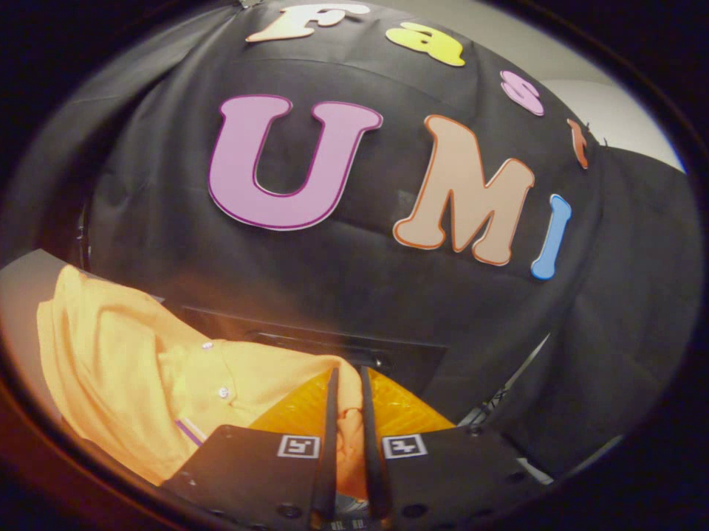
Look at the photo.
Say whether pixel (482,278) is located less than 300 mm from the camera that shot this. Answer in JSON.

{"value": false}

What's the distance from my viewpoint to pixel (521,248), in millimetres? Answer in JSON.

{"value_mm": 483}

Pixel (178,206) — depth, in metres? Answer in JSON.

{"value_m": 0.356}

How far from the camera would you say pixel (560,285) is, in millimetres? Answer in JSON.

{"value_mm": 559}

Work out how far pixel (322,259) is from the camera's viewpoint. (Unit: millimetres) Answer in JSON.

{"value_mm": 423}

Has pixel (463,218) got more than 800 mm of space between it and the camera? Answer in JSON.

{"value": false}

